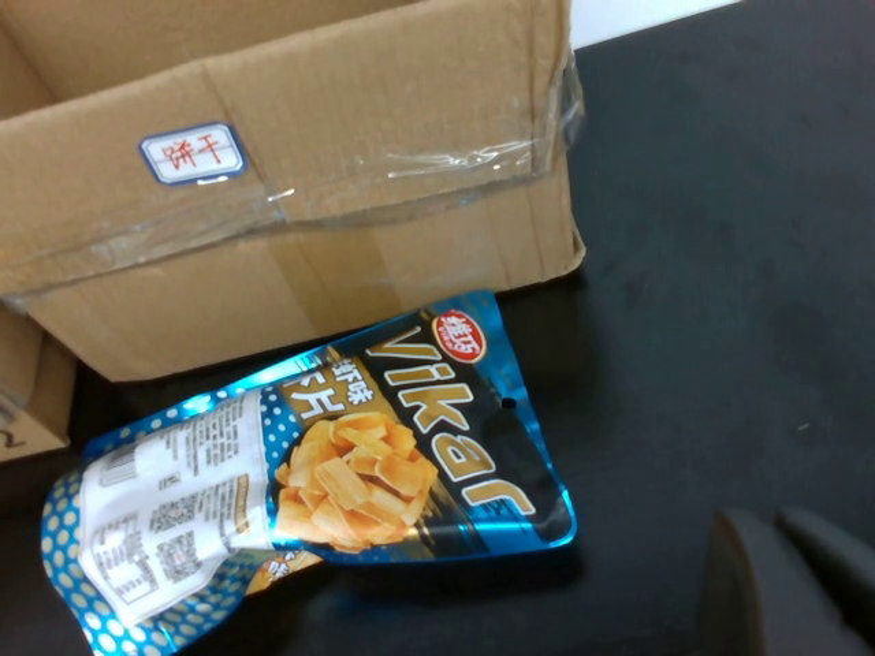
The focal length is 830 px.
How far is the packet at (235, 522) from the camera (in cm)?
37.1
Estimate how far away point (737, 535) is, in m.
0.106
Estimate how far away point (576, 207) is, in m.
0.493
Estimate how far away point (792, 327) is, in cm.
41.6
